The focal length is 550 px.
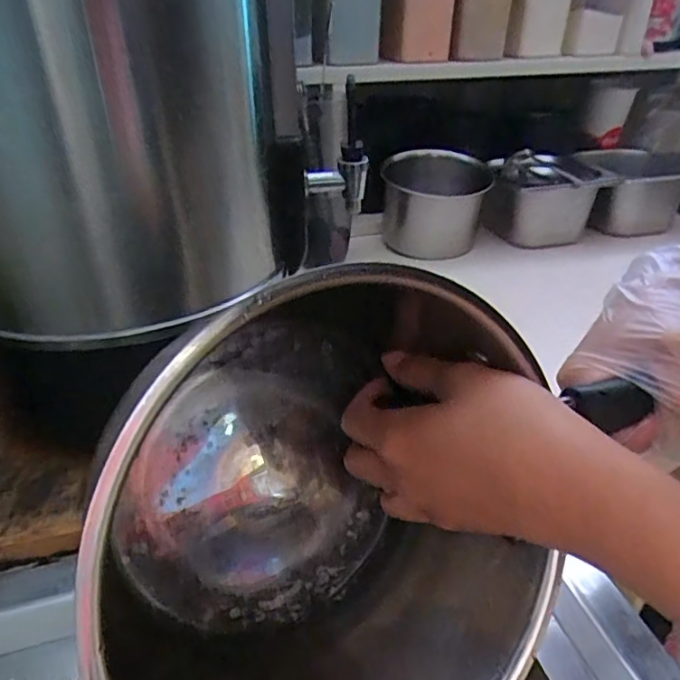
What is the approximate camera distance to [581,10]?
2.559ft

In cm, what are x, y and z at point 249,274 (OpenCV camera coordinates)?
(-12.5, -9.0, 74.8)

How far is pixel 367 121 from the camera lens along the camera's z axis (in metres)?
0.750

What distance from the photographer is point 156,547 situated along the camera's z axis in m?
0.245

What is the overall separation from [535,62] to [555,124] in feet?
0.383

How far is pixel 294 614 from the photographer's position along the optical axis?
0.278m

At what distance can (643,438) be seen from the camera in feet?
0.860

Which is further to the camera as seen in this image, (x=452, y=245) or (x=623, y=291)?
(x=452, y=245)

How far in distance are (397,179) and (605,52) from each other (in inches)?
14.93

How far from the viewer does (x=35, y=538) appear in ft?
1.156

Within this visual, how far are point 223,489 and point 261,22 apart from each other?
277 mm

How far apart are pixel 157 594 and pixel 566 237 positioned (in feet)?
2.374

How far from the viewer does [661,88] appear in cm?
94.7

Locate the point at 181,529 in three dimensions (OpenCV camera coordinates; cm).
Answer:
(-7.3, 8.7, 25.0)

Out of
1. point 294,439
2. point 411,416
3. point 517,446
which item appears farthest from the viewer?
point 294,439

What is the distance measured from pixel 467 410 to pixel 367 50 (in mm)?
632

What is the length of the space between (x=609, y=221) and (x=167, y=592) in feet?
2.613

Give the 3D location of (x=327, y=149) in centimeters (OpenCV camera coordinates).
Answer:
(-1.5, -24.0, 68.7)

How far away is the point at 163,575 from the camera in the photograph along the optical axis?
24.8 centimetres

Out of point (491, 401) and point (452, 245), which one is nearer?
point (491, 401)

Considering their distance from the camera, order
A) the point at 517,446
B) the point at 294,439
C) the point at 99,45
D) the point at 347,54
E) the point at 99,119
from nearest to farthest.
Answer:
1. the point at 517,446
2. the point at 294,439
3. the point at 99,45
4. the point at 99,119
5. the point at 347,54

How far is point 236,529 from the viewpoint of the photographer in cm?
26.5
